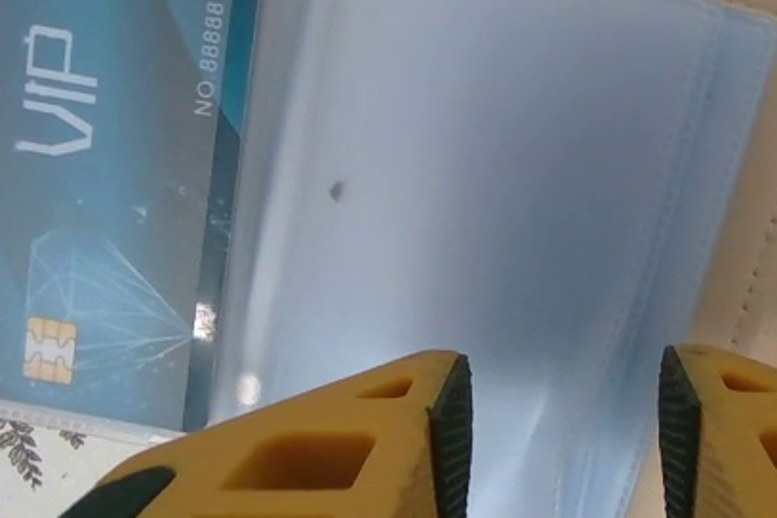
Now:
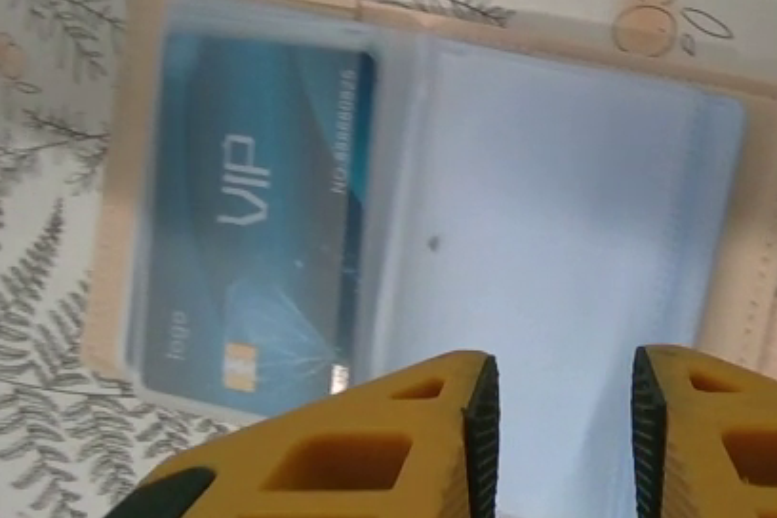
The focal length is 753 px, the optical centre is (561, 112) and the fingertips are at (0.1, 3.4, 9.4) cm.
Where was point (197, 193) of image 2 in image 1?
out of view
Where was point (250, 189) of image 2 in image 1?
[67, 105]
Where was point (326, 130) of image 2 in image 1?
[187, 28]
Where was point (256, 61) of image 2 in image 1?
out of view
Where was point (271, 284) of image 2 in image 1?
[99, 239]
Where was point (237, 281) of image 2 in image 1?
[46, 233]
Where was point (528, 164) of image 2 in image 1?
[474, 90]
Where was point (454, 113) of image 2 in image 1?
[373, 15]
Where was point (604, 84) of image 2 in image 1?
out of view
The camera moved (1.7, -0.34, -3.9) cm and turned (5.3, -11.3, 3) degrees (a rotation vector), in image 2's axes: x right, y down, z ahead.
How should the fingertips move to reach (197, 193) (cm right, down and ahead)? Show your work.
In image 1: out of view, so can't triangulate
Depth ≈ 17.4 cm
Right of the camera = (x - centre x) · depth / focal length = (197 - 561) · 17.4 / 753 = -8.4 cm
Down from the camera = (y - centre y) · depth / focal length = (193 - 112) · 17.4 / 753 = 1.9 cm
From the fingertips = (right, down, depth) - fingertips = (-8.4, 1.9, 17.4) - (0.1, 3.4, 9.4) = (-8.5, -1.5, 8.0) cm
Between the fingers? no
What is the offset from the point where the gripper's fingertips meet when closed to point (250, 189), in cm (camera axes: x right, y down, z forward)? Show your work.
In image 1: (67, 105)
Lens distortion: small
Without the rotation = (67, 105) rotated by (-5.3, 11.3, -3) degrees = (258, 192)
Parallax in x = 258 - 250 = 8 px, too small to triangulate
Depth ≈ 17.2 cm
Right of the camera = (x - centre x) · depth / focal length = (250 - 561) · 17.2 / 753 = -7.1 cm
Down from the camera = (y - centre y) · depth / focal length = (189 - 112) · 17.2 / 753 = 1.8 cm
From the fingertips = (right, down, depth) - fingertips = (-7.1, 1.8, 17.2) - (0.1, 3.4, 9.4) = (-7.2, -1.6, 7.8) cm
Between the fingers? no
